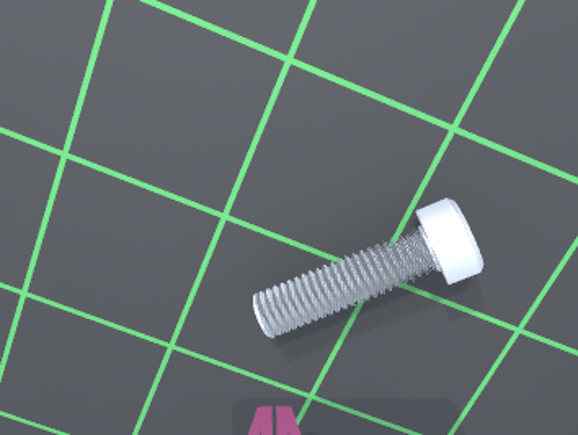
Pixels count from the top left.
Report the depth value at the bolt located at (371, 272). Round it.
Answer: Approximately 0.14 m.
Looking at this photo, what's the depth of point (79, 375)? Round it.
Answer: Approximately 0.17 m.
point (188, 213) further than 0.12 m from cam
Return a boolean.
Answer: True
Please give distance of point (485, 66) from the bolt located at (371, 272). Round it.
Answer: Approximately 0.05 m.
What depth does the camera see point (524, 316) at? Round it.
Answer: Approximately 0.16 m.
What's the range from the camera to point (485, 66)? Round it.
Answer: Approximately 0.14 m.
Compute the depth of point (520, 82) in camera coordinates. Round it.
Answer: Approximately 0.14 m.
